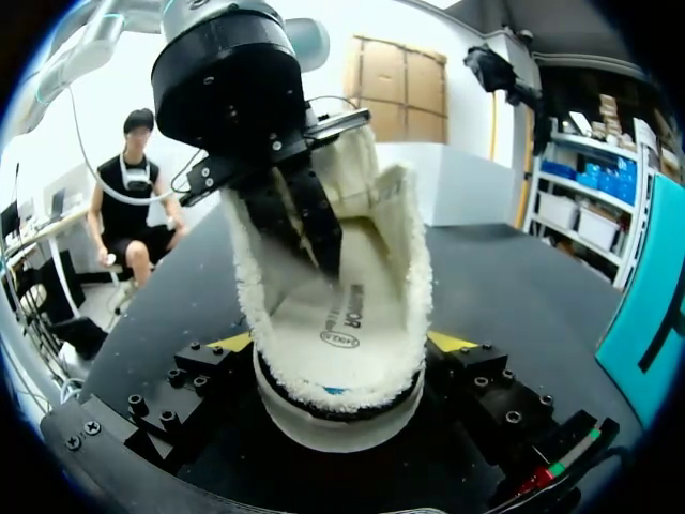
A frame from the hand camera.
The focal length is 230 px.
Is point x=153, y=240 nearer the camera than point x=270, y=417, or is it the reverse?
point x=270, y=417

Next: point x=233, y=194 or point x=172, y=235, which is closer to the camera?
point x=233, y=194

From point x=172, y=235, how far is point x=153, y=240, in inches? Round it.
about 5 in

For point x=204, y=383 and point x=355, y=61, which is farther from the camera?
point x=355, y=61

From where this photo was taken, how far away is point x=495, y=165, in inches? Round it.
about 15 in

